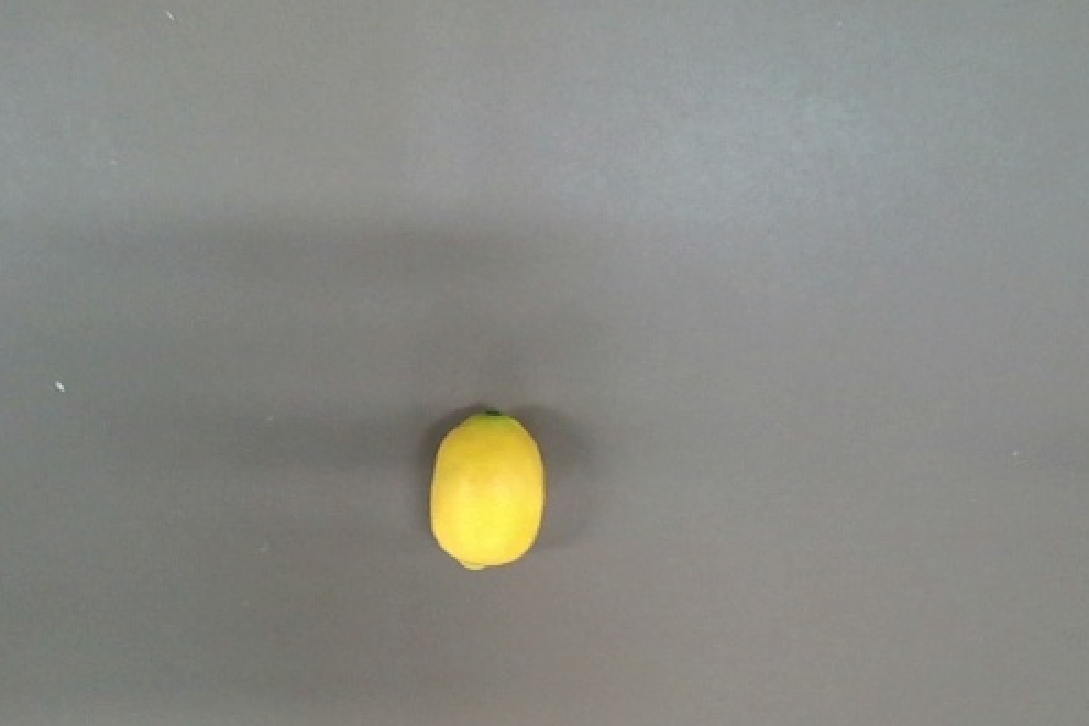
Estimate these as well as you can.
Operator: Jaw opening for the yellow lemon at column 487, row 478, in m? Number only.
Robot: 0.060
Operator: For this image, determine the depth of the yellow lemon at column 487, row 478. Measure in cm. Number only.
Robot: 44.8
